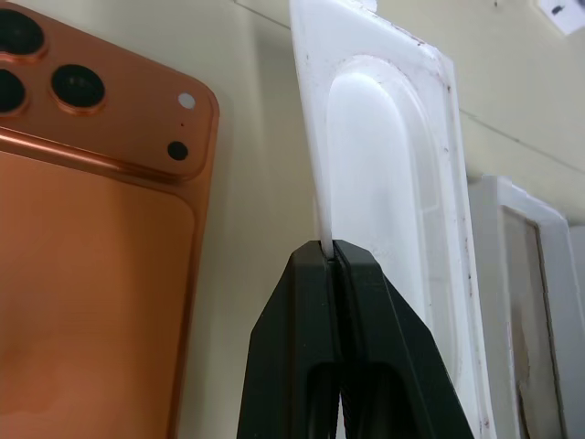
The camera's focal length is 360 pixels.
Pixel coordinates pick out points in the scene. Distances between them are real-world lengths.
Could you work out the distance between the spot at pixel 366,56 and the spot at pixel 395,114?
2.8 cm.
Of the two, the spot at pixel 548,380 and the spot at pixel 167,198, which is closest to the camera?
The spot at pixel 167,198.
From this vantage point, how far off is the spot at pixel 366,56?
14.7 cm.
